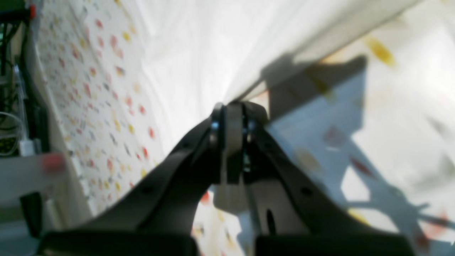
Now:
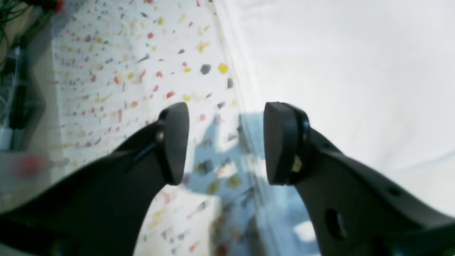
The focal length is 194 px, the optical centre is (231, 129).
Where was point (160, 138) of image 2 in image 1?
on the gripper
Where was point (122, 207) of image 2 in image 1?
on the gripper
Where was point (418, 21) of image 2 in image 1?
out of view
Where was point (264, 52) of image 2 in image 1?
out of view
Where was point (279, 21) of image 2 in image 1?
out of view
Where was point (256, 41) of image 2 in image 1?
out of view
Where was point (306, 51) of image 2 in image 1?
out of view
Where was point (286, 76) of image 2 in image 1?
out of view
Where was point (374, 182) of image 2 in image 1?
on the gripper
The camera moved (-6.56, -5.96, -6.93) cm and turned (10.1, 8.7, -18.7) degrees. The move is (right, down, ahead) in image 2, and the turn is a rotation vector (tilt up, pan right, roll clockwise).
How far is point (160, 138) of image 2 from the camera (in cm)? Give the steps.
In image 1: it moves with the camera, so can't triangulate
Estimated depth ≈ 8.3 cm
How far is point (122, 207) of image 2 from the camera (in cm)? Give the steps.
In image 1: it moves with the camera, so can't triangulate
Estimated depth ≈ 6.5 cm
